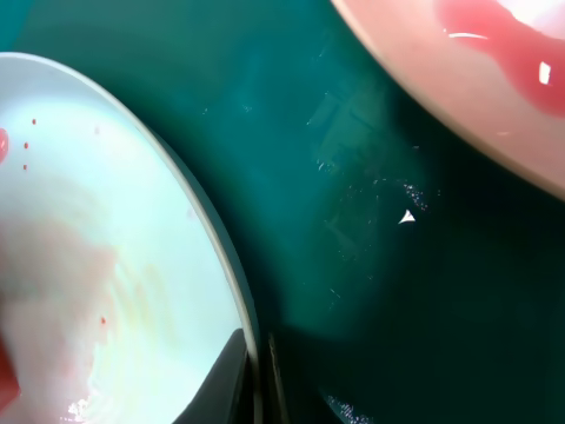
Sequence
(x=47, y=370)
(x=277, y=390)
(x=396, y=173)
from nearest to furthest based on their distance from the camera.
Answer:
(x=277, y=390) → (x=396, y=173) → (x=47, y=370)

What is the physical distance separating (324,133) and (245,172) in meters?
0.023

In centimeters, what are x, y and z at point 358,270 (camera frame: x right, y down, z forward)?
(1.8, 1.4, 9.2)

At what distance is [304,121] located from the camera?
9.5cm

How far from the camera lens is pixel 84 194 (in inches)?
4.68

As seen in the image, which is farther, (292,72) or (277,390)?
(292,72)

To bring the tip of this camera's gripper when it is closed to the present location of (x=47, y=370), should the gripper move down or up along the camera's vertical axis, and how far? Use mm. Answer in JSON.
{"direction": "down", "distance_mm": 23}

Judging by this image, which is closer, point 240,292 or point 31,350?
point 240,292

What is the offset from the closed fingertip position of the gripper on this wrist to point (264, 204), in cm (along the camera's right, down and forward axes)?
(0.2, -3.6, 0.6)

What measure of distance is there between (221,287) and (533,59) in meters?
0.084

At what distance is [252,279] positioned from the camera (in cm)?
10.3

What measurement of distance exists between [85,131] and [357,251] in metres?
0.089

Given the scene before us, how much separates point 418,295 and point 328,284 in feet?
0.067

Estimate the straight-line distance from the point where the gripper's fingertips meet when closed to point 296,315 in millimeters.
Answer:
13

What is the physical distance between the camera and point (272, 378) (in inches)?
2.76

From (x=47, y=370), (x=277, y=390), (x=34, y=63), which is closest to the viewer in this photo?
(x=277, y=390)

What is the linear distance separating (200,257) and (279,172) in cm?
3.2

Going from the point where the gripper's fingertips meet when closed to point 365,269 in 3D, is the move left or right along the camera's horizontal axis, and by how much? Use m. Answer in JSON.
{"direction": "right", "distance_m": 0.026}

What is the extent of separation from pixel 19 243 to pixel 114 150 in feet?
0.194

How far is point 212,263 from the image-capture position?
0.103 meters

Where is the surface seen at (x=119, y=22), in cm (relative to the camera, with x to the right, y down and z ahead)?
(-5.1, -5.9, 11.6)

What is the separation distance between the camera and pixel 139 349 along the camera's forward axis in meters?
0.115

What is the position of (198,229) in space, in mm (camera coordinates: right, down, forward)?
(-23, 5, 104)

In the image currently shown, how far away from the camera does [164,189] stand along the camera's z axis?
10.7 cm

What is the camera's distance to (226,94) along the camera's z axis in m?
0.103

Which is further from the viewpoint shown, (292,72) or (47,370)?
(47,370)

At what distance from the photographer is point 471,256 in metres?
0.083
